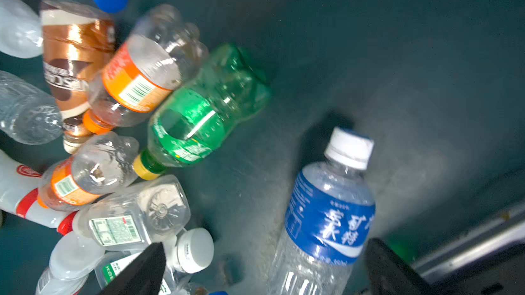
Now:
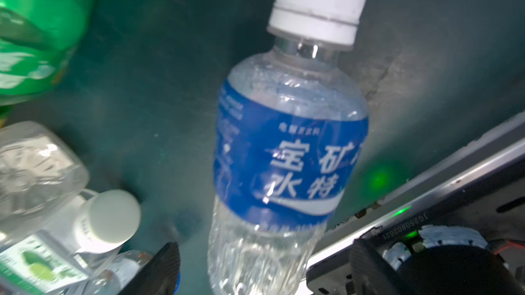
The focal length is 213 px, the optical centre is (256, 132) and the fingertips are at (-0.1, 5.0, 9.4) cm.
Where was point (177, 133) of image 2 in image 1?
[253, 196]
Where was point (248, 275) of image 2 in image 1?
out of view
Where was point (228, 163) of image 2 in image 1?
[300, 217]
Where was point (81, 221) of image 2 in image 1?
[185, 245]
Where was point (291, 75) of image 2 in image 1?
[336, 178]
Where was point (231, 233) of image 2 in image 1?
[294, 261]
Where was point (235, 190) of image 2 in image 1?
[302, 233]
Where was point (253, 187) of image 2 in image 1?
[313, 231]
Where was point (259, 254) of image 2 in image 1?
[310, 277]
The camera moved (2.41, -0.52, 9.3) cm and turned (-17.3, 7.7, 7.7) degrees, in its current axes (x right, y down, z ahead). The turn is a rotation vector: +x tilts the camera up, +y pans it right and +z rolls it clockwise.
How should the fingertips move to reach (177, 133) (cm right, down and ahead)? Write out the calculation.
Match in image 1: (253, 196)
Lens distortion: small
Corrected for the turn = (253, 196) rotated by (17.3, -7.7, -7.7) degrees = (229, 132)
Disparity in x = 229 - 177 = 52 px
Pixels from centre = 229 - 256 = -27 px
Depth = (focal length · move right - pixels from centre · move ahead) / disparity = (213 · 2.41 - (-27) · 9.3) / 52 = (513.33 - (-251.1)) / 52 = 764.43 / 52 = 14.7 cm
Right of the camera = (x - centre x) · depth / focal length = (177 - 256) · 14.7 / 213 = -5.5 cm
Down from the camera = (y - centre y) · depth / focal length = (133 - 132) · 14.7 / 213 = 0.1 cm
Offset = (right, down, depth) - fingertips = (-5.5, 0.1, 14.7) - (-0.1, 5.0, 9.4) = (-5.4, -4.9, 5.3) cm
If I closed now, would that point be between the fingertips? no
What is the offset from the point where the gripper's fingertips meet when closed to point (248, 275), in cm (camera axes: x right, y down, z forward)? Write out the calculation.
Match in image 1: out of view, so can't triangulate
Estimated depth ≈ 10.0 cm
Right of the camera ≈ -0.4 cm
Down from the camera ≈ 6.3 cm
Offset = (right, down, depth) - fingertips = (-0.4, 6.3, 10.0) - (-0.1, 5.0, 9.4) = (-0.3, 1.3, 0.6) cm
If I closed now, would that point be between the fingertips? maybe
